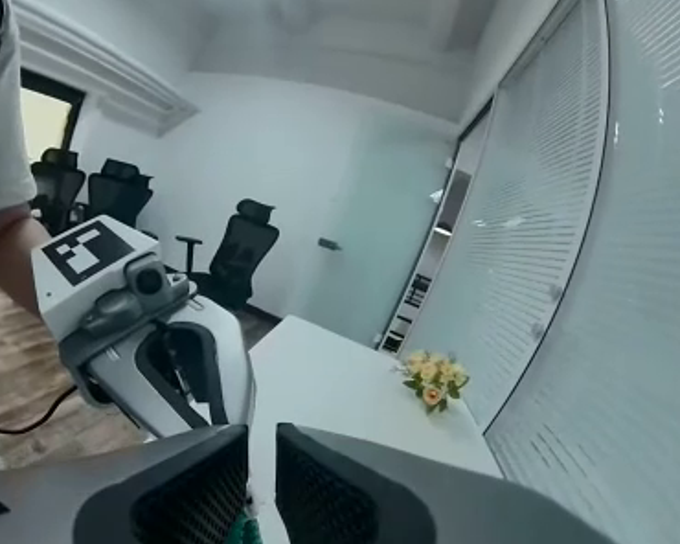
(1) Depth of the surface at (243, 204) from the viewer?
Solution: Maybe 201.9 cm.
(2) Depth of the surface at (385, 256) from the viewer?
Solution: Maybe 250.6 cm.
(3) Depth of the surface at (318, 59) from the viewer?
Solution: Maybe 243.7 cm.
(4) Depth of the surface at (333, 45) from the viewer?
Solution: Maybe 241.8 cm.
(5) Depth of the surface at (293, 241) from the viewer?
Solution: Maybe 257.8 cm.
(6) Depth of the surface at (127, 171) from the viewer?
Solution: Maybe 177.7 cm.
